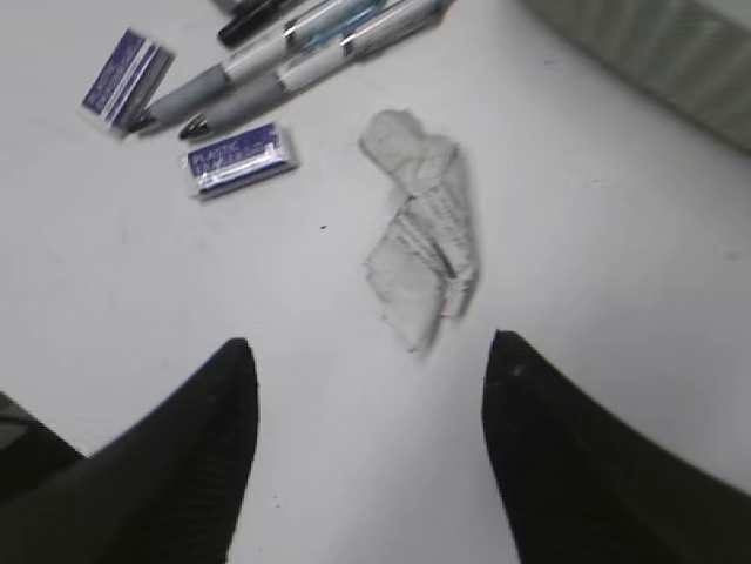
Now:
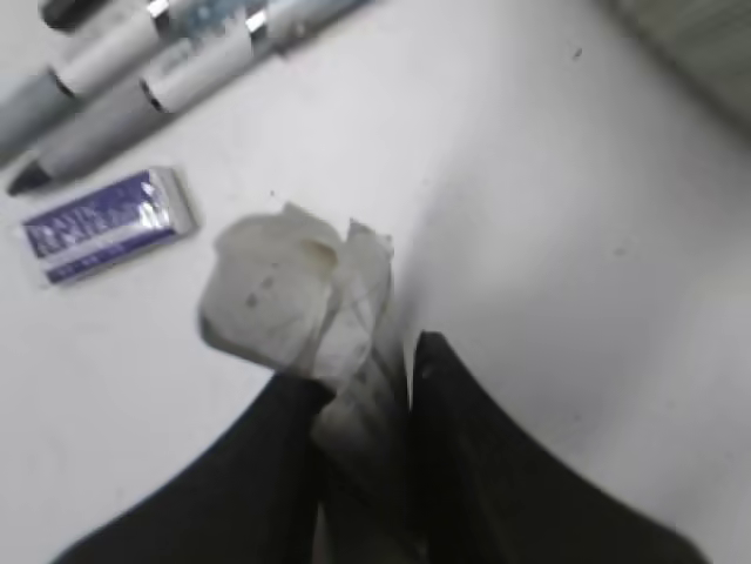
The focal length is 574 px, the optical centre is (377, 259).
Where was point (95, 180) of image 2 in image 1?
[236, 134]
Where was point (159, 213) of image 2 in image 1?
[277, 149]
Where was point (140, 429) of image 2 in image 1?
[240, 305]
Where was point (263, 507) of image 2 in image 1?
on the gripper
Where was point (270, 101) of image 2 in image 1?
[351, 88]
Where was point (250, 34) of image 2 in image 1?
[343, 46]
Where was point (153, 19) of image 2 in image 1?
[286, 38]
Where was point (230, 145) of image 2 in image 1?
[323, 114]
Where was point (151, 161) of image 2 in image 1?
[273, 123]
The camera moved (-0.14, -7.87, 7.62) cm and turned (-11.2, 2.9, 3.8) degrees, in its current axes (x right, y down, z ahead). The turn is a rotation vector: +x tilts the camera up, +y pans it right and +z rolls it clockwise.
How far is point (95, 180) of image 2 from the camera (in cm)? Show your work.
Match in image 1: (236, 134)
Lens distortion: small
With the camera's turn undone = (236, 134) rotated by (11.2, -2.9, -3.8) degrees = (182, 19)
Disparity in y = 19 - 180 = -161 px
Pixels from centre = 19 - 259 = -240 px
Depth = (focal length · move down - pixels from centre · move ahead) / disparity = (574 · (-7.87) - (-240) · 7.62) / (-161) = (-4517.38 - (-1828.8)) / (-161) = -2688.58 / (-161) = 16.7 cm
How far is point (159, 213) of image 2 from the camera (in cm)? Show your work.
Match in image 1: (277, 149)
Lens distortion: small
With the camera's turn undone = (277, 149) rotated by (11.2, -2.9, -3.8) degrees = (228, 33)
Disparity in y = 33 - 213 = -180 px
Pixels from centre = 33 - 259 = -226 px
Depth = (focal length · move down - pixels from centre · move ahead) / disparity = (574 · (-7.87) - (-226) · 7.62) / (-180) = (-4517.38 - (-1722.12)) / (-180) = -2795.26 / (-180) = 15.5 cm
